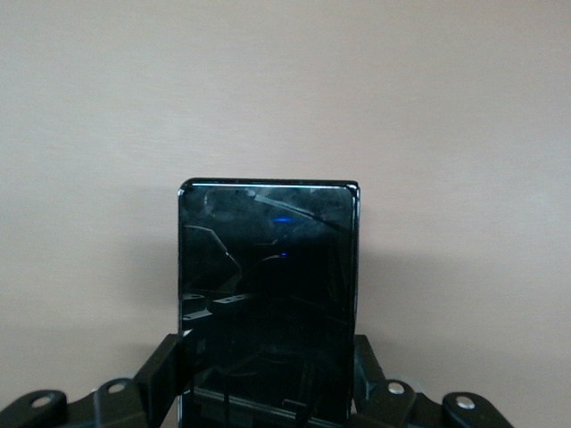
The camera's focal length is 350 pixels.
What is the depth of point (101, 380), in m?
0.173
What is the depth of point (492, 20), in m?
0.182
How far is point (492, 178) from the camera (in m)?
0.186
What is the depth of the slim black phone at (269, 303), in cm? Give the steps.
Actual size ≈ 6.9 cm
Opposite edges: (179, 303), (355, 303)
Size in pixels = 355 − 179 = 176 px
Depth = focal length × actual size / size in pixels = 350 × 6.9 / 176 = 13.7 cm
